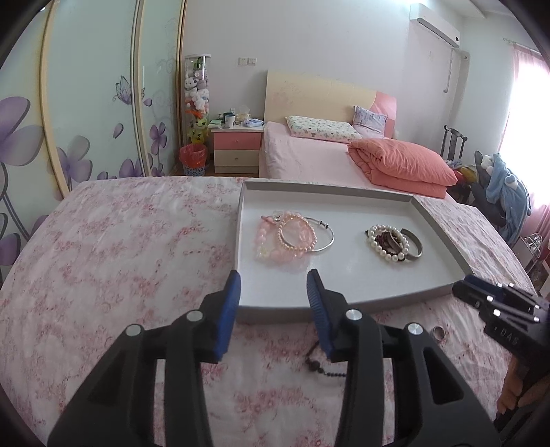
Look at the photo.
(1) What distance separates the surface at column 304, row 315 from the camera?
a) 9.8 cm b) 16.8 cm c) 5.7 cm
Solution: b) 16.8 cm
(2) What distance separates the surface at column 314, row 353 from the camera?
a) 7.4 cm b) 70.0 cm c) 33.1 cm d) 15.7 cm
Solution: d) 15.7 cm
(3) What distance separates the surface at column 139, row 270 from the camera?
a) 11.0 cm b) 20.3 cm
Solution: b) 20.3 cm
(4) What distance separates the surface at column 438, row 144 from the camera?
a) 217.5 cm b) 418.1 cm c) 113.1 cm d) 58.8 cm
Solution: a) 217.5 cm
(5) What distance separates the surface at column 340, row 313 from the camera?
a) 30.1 cm b) 4.0 cm c) 7.8 cm d) 15.3 cm
Solution: c) 7.8 cm
